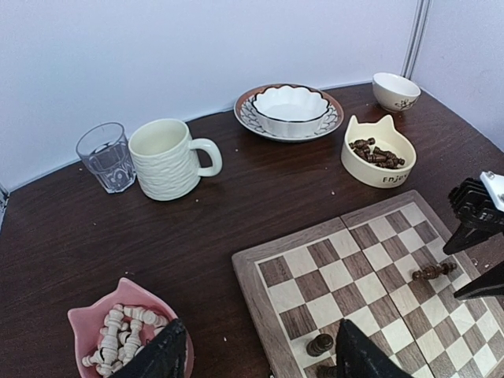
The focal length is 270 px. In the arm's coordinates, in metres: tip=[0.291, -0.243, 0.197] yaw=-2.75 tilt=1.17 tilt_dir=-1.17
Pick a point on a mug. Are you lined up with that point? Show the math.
Mug: pixel (154, 142)
Where the gripper would land if it went straight down: (262, 373)
Gap right in the image: about -0.165 m
Gap up in the image: about 0.292 m
Image right, in the arm's axes = (cos(yaw), sin(yaw)) = (cos(-2.75), sin(-2.75)) = (-0.924, -0.382)
Image up, in the arm's axes = (-sin(yaw), cos(yaw)) = (0.382, -0.924)
Move = gap right * image right + gap up * image up = -0.165 * (-0.924, -0.382) + 0.292 * (0.382, -0.924) = (0.264, -0.207) m
Goal = tip + move = (0.291, -0.243) + (0.264, -0.207) = (0.555, -0.450) m
Distance to move = sqrt(0.264^2 + (-0.207)^2) = 0.335 m
Lined up (within 0.02 m)? 0.335 >= 0.02, so no
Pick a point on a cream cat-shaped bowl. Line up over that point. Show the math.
Cream cat-shaped bowl: pixel (375, 176)
Where the gripper would land if it went straight down: (262, 373)
Gap right in the image: about 0.170 m
Gap up in the image: about 0.257 m
Image right, in the arm's axes = (cos(yaw), sin(yaw)) = (cos(-2.75), sin(-2.75)) = (-0.924, -0.382)
Image up, in the arm's axes = (-sin(yaw), cos(yaw)) = (0.382, -0.924)
Move = gap right * image right + gap up * image up = 0.170 * (-0.924, -0.382) + 0.257 * (0.382, -0.924) = (-0.059, -0.302) m
Goal = tip + move = (0.291, -0.243) + (-0.059, -0.302) = (0.232, -0.545) m
Distance to move = sqrt((-0.059)^2 + (-0.302)^2) = 0.308 m
Already lined up (within 0.02 m)? 0.308 >= 0.02, so no
